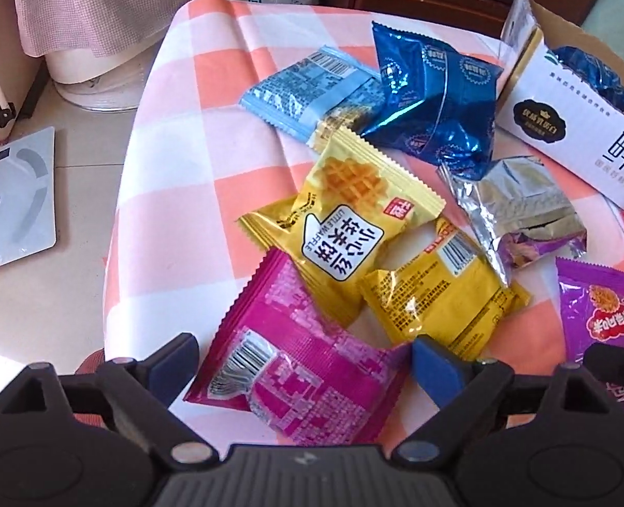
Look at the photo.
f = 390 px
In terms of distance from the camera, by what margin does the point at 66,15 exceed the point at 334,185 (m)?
0.224 m.
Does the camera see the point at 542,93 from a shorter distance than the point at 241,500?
No.
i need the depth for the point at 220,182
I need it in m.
0.192 m.
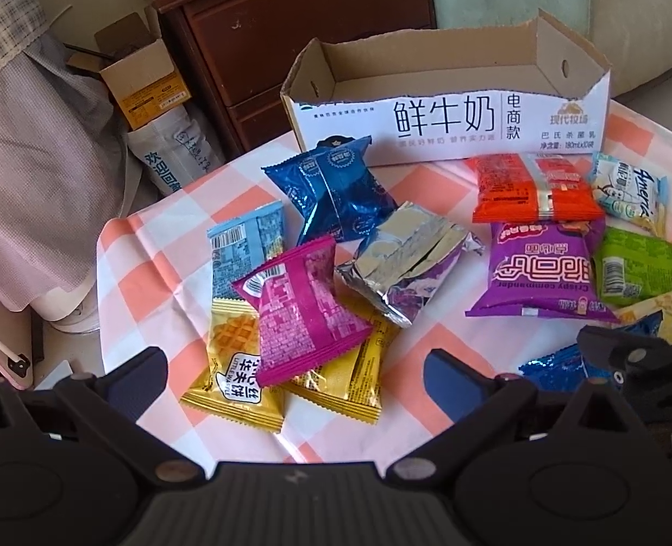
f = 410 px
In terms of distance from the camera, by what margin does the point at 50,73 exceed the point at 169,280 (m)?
0.139 m.
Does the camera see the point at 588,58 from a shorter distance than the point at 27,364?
Yes.
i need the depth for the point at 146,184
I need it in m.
0.750 m.
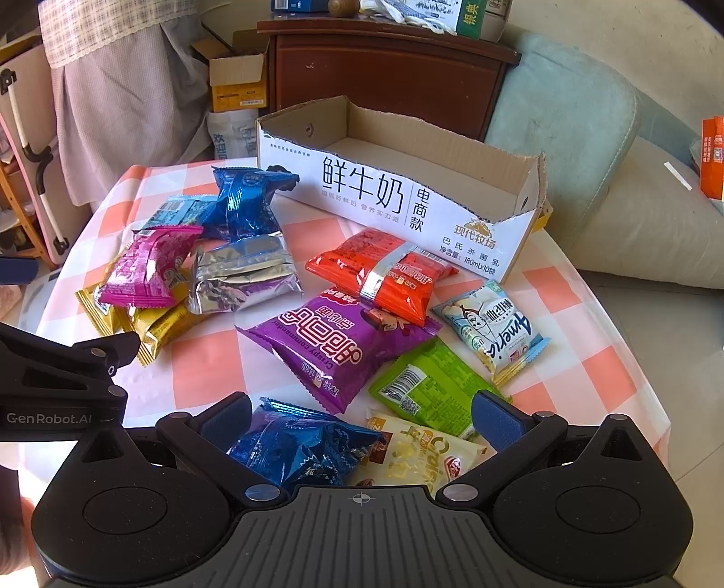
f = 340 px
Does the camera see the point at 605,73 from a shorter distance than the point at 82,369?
No.
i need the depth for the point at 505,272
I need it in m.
0.280 m.
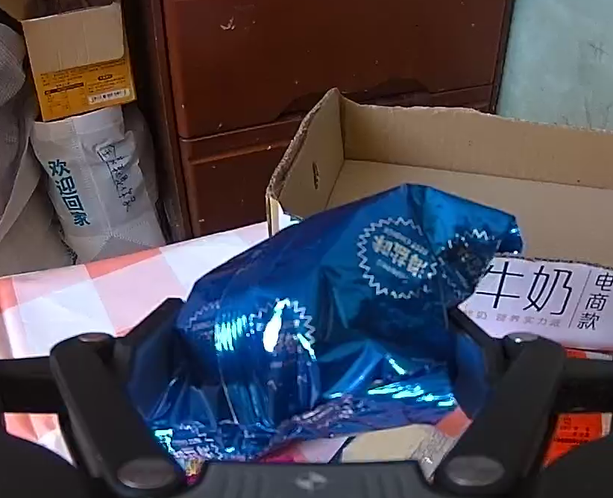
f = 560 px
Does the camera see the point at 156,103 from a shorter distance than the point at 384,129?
No.
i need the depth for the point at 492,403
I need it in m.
0.077 m.
